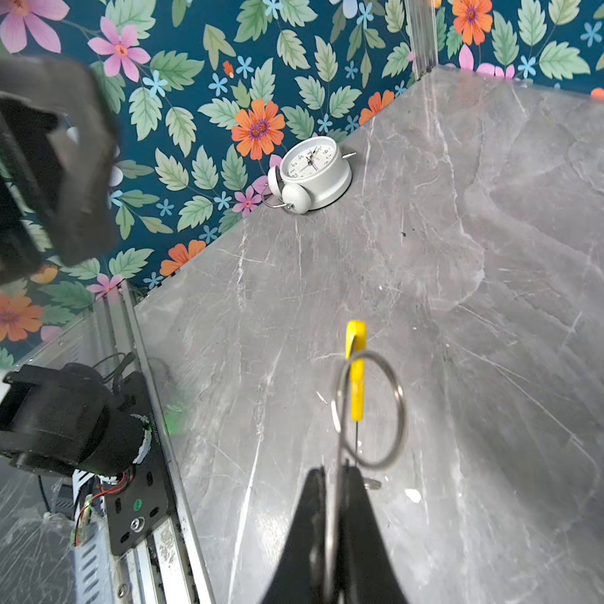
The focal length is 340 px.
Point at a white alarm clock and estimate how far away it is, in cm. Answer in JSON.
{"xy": [313, 170], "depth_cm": 53.4}
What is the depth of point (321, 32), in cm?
60.0
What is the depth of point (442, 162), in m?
0.515
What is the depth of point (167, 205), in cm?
60.4
